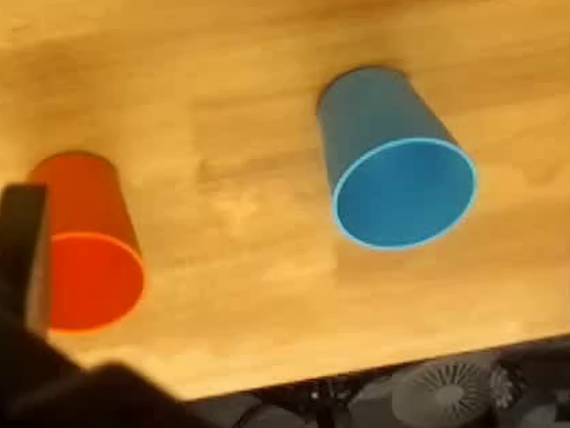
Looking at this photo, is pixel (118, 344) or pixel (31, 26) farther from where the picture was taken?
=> pixel (118, 344)
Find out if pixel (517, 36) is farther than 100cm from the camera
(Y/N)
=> N
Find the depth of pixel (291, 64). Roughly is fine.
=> 57cm
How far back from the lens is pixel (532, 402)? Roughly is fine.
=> 194cm
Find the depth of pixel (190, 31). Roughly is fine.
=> 55cm
